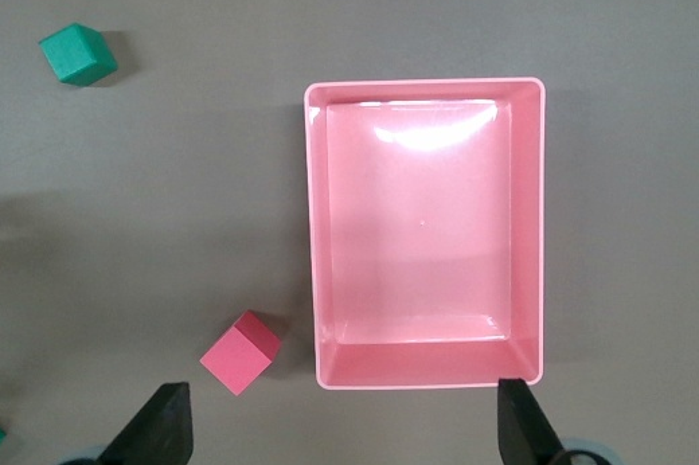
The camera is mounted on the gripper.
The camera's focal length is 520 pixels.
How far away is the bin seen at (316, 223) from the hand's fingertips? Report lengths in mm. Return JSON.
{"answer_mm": 389}
